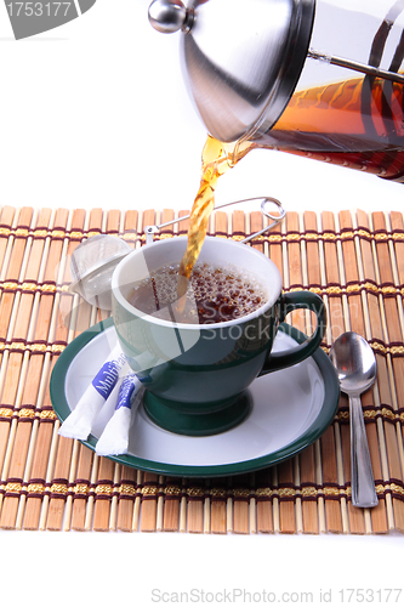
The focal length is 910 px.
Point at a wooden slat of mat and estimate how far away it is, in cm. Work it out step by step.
Position in the image: (66, 447)
Endpoints: (66, 527), (95, 209)
Apparent size = sqrt((95 - 66)**2 + (527 - 209)**2) = 319 px
Actual size ~ 18.1 cm
Distance from the camera = focal length * actual size / apparent size = 910 * 18.1 / 319 = 51.6 cm
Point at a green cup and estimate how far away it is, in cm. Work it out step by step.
Position in the image: (206, 351)
Endpoints: (134, 370), (311, 293)
Apparent size = sqrt((311 - 134)**2 + (370 - 293)**2) = 193 px
Actual size ~ 10.6 cm
Distance from the camera = focal length * actual size / apparent size = 910 * 10.6 / 193 = 50.0 cm
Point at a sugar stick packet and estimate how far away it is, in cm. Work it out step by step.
Position in the image: (95, 397)
Endpoints: (68, 437), (121, 351)
Apparent size = sqrt((121 - 68)**2 + (437 - 351)**2) = 101 px
Actual size ~ 5.7 cm
Distance from the camera = focal length * actual size / apparent size = 910 * 5.7 / 101 = 51.4 cm
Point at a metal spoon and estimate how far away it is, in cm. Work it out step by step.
Position in the image: (353, 385)
Endpoints: (351, 332), (364, 506)
Apparent size = sqrt((364 - 351)**2 + (506 - 332)**2) = 174 px
Actual size ~ 10.8 cm
Distance from the camera = focal length * actual size / apparent size = 910 * 10.8 / 174 = 56.5 cm
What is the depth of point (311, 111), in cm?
47.8
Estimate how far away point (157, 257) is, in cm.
53.7
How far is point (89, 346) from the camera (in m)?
0.559
